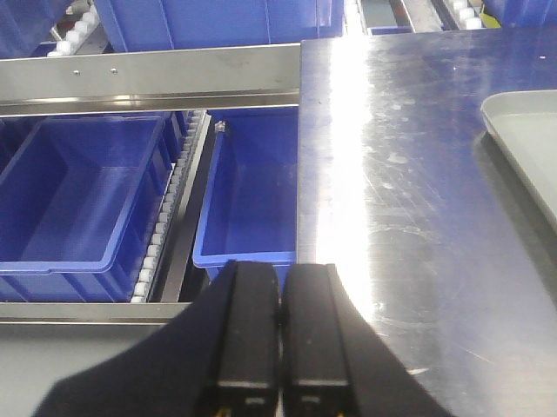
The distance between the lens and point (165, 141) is 43.5 inches.
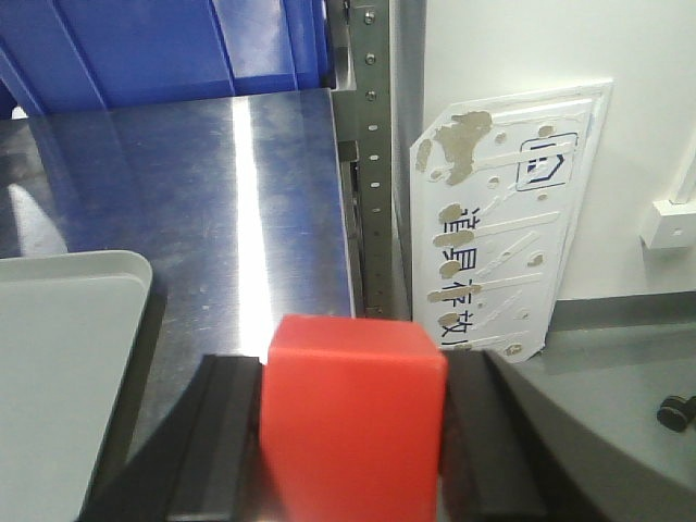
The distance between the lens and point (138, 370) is 12.3 inches.
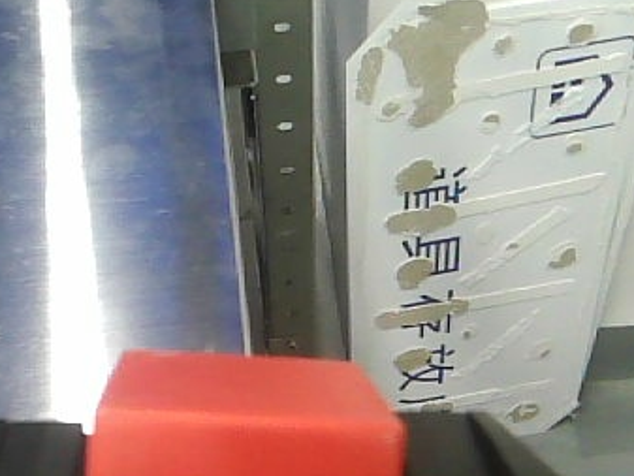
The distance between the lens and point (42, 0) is 20.2 inches.
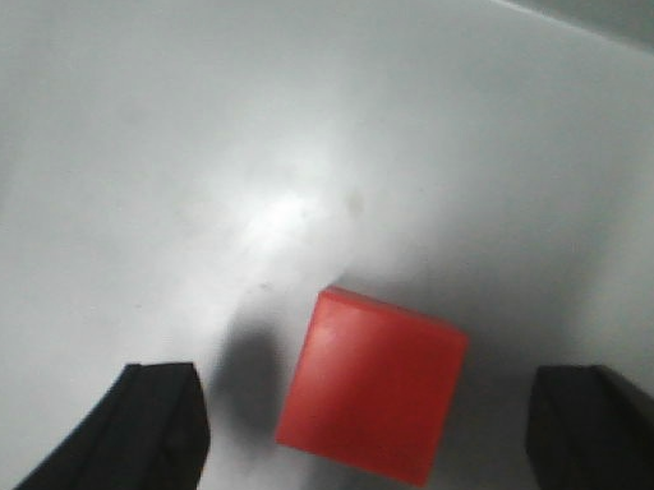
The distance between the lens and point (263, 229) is 7.1 inches.
